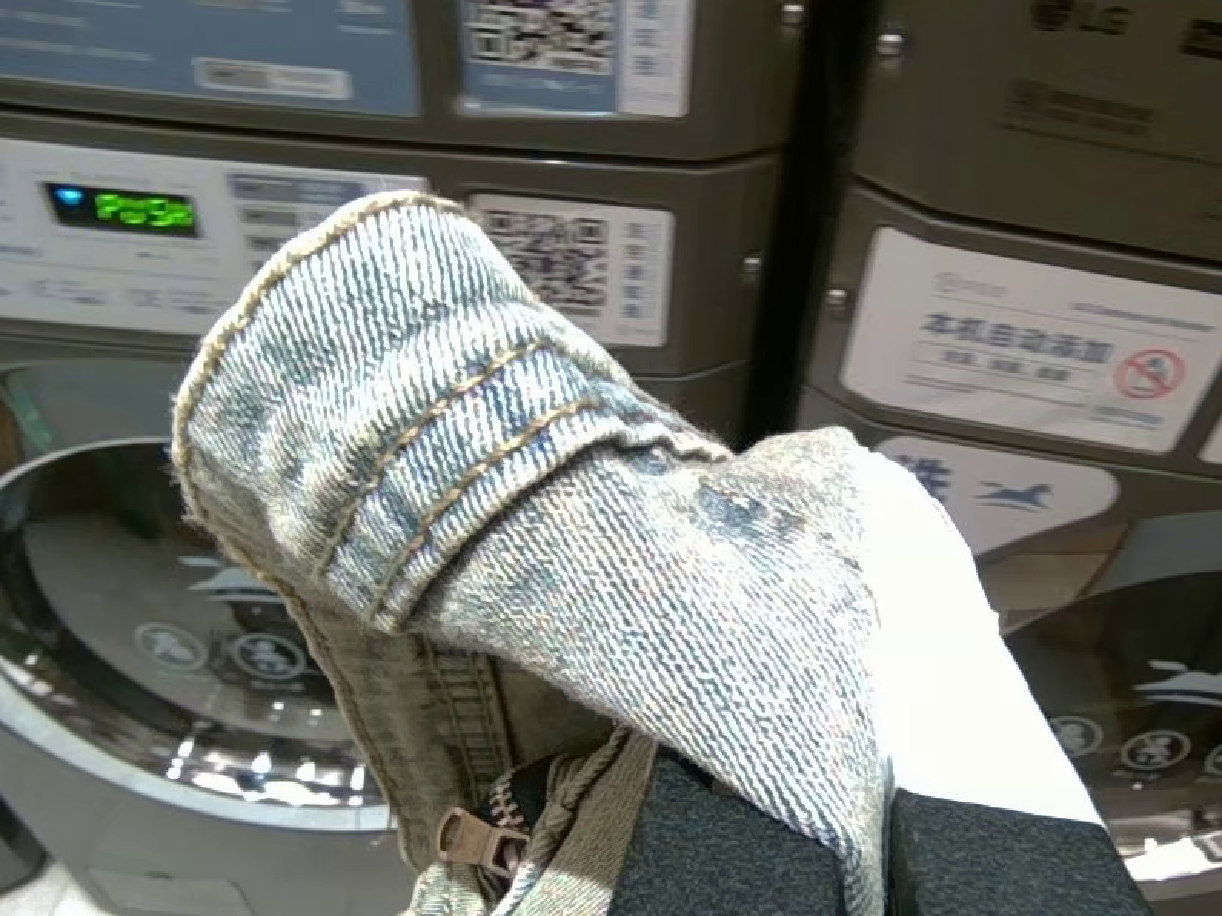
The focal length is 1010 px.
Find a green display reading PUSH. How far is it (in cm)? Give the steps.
Position in the image: (116, 209)
Edge pixels: (49, 203), (196, 218)
Apparent span = sqrt((196 - 49)^2 + (218 - 203)^2) = 148 px
Physical span: about 6.9 cm
Distance = focal length * physical span / apparent span = 1010 * 6.9 / 148 = 47.1 cm
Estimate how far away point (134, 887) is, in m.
1.06
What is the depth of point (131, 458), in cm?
63.5
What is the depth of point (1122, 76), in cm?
43.0
